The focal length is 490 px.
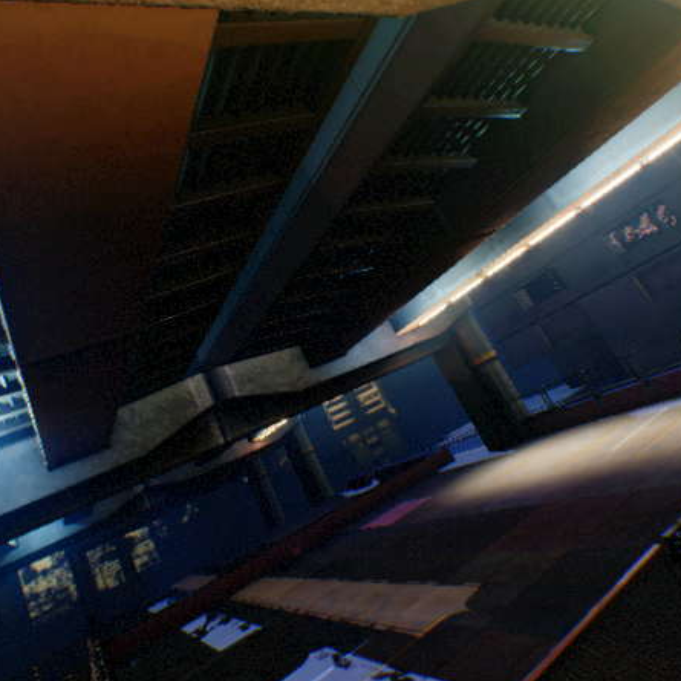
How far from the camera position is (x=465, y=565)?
13754mm

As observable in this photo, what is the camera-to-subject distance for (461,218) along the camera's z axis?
1368 cm

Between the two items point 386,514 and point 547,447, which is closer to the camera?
point 547,447

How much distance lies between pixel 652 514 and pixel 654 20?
9.83 m

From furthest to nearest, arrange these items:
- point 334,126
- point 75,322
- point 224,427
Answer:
point 224,427 → point 334,126 → point 75,322

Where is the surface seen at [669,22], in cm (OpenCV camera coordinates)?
(578, -569, 901)

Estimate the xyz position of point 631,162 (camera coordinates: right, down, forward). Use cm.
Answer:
(870, -546, 1558)

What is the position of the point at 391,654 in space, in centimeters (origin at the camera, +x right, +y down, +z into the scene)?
(95, 636, 1076)

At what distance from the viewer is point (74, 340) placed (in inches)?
316

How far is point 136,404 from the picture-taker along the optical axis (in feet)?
60.6

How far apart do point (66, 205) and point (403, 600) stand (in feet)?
41.0

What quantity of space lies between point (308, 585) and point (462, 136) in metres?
16.5

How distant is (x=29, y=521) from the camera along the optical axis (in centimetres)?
1672

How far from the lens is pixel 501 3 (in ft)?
27.6

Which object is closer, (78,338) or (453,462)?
(78,338)

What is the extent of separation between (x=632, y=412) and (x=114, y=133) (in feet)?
76.6

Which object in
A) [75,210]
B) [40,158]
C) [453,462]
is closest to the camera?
[40,158]

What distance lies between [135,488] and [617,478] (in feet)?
121

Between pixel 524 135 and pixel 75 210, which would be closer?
pixel 75 210

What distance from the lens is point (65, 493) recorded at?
17.4 meters

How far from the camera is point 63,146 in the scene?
4.15m

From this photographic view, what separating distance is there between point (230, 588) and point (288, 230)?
62.0 ft

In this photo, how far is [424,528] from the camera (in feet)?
63.9
